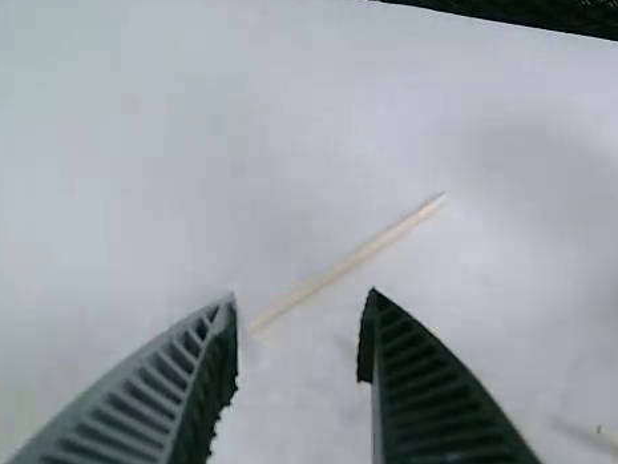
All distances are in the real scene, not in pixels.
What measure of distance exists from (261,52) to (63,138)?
12.7 cm

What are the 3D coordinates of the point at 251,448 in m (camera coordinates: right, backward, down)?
(-0.020, -0.214, 0.075)

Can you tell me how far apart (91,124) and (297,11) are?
15.7 cm

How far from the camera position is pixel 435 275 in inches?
10.32

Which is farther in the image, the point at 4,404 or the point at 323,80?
the point at 323,80

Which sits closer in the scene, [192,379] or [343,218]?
[192,379]

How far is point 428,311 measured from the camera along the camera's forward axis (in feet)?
0.826

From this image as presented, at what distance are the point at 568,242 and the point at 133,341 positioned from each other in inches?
7.48

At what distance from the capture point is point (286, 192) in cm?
28.5

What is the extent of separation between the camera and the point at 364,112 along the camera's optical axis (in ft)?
1.064

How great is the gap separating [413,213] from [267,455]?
12.5 centimetres

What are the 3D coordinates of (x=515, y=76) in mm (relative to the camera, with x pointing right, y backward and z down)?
(115, -347, -88)

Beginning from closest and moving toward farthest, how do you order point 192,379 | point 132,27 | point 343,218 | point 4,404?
point 192,379 → point 4,404 → point 343,218 → point 132,27

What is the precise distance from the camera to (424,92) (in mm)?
337

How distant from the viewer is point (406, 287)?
258 millimetres

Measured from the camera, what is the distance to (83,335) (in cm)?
23.3

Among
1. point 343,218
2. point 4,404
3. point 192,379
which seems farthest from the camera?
point 343,218

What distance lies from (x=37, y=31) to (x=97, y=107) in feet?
0.277

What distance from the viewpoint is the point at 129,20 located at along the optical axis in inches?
14.34

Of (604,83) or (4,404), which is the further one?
(604,83)

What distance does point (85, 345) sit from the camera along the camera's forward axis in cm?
23.1

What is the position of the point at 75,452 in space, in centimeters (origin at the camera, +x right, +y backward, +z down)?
(-3.4, -8.8, 3.2)

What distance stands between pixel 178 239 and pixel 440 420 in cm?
18.3
